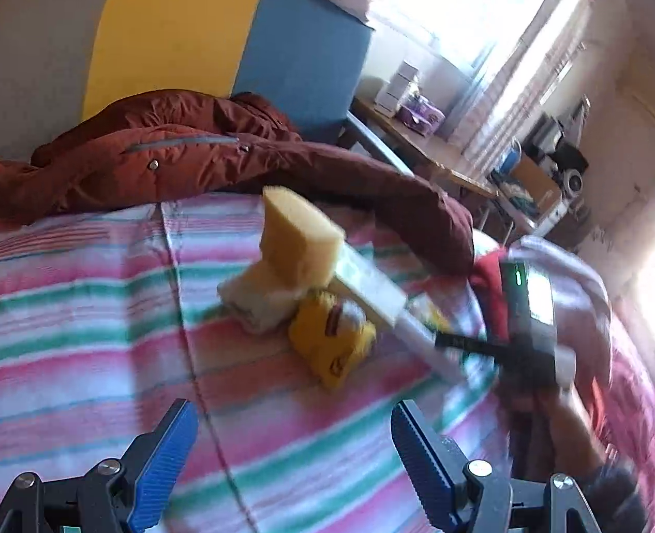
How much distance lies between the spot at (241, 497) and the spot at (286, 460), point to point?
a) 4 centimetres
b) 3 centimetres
a)
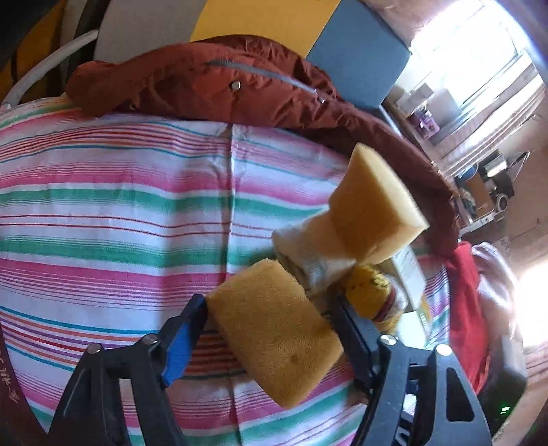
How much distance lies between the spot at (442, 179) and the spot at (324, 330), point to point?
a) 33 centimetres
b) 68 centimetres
a)
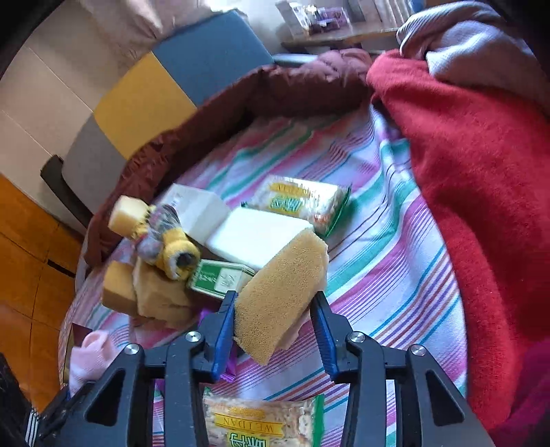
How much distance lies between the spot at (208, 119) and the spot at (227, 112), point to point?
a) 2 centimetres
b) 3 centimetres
b)
